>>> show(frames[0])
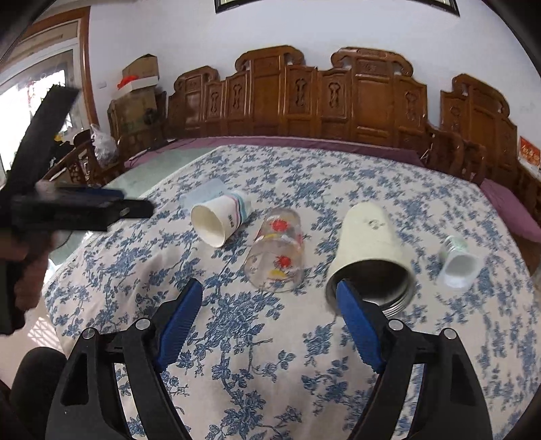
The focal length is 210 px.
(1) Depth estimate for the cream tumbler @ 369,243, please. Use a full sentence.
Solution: The distance between the lens and the cream tumbler @ 369,243 is 173 millimetres.
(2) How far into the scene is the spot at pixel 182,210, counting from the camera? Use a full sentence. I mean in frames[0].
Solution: Relative to the camera, the spot at pixel 182,210 sits at a depth of 414 millimetres.
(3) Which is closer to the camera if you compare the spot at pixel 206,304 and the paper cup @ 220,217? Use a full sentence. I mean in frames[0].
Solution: From the camera's viewpoint, the closer of the spot at pixel 206,304 and the paper cup @ 220,217 is the spot at pixel 206,304.
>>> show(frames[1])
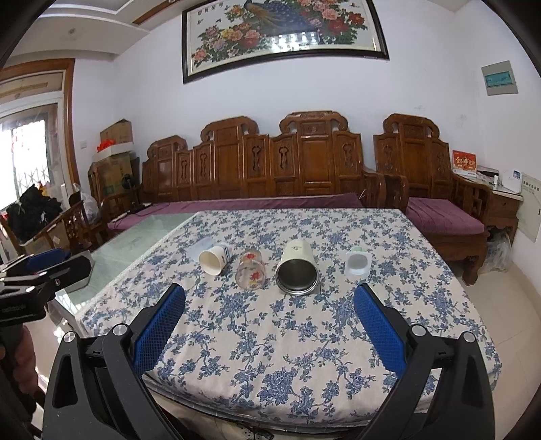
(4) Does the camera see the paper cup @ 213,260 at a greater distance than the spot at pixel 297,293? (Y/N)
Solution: Y
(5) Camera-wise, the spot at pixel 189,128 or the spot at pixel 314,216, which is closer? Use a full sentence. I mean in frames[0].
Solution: When the spot at pixel 189,128 and the spot at pixel 314,216 are compared by distance to the camera, the closer is the spot at pixel 314,216.
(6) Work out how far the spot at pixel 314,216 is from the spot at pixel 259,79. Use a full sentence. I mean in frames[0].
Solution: The straight-line distance between the spot at pixel 314,216 and the spot at pixel 259,79 is 1332 millimetres.
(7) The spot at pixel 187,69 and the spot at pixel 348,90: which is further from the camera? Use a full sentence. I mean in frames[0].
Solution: Comparing how far the spot at pixel 187,69 and the spot at pixel 348,90 are from the camera, the farther is the spot at pixel 187,69.
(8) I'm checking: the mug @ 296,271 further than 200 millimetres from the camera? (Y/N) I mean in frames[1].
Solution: Y
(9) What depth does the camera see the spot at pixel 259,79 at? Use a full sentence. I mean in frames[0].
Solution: The spot at pixel 259,79 is at a depth of 1194 millimetres.
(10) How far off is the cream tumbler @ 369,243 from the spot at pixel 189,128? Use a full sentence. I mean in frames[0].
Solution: The estimated distance from the cream tumbler @ 369,243 to the spot at pixel 189,128 is 1879 millimetres.
